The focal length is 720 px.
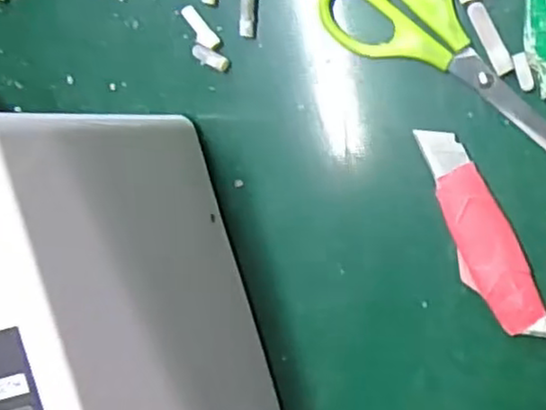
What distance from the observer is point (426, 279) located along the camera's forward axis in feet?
1.052

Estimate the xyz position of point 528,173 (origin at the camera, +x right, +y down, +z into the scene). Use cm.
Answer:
(11.2, -1.4, 30.4)

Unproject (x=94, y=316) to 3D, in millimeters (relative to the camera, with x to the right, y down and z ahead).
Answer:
(-53, 34, 226)

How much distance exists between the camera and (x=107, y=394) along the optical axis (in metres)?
0.223

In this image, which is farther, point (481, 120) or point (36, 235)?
point (481, 120)

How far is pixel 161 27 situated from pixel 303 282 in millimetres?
138

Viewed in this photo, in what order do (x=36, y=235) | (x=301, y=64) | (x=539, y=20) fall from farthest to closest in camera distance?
(x=301, y=64), (x=539, y=20), (x=36, y=235)

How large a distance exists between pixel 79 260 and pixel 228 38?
0.496ft

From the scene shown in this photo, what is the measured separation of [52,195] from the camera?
22.3 centimetres

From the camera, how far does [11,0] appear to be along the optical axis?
14.33 inches

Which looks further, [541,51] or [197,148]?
[197,148]

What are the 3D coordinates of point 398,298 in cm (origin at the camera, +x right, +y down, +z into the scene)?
(5.8, 4.3, 32.6)

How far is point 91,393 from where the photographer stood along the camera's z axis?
21.5 centimetres

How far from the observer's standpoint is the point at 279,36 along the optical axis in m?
0.331

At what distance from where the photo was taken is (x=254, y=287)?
0.345 metres

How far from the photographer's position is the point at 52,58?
1.184 ft

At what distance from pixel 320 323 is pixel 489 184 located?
0.335 feet

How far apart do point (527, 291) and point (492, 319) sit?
2.2 centimetres

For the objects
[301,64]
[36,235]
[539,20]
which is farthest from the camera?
[301,64]

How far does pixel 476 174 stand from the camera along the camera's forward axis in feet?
1.012

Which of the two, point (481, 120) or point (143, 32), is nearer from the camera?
point (481, 120)

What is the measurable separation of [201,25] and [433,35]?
0.352 ft

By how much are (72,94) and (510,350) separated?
0.786 feet
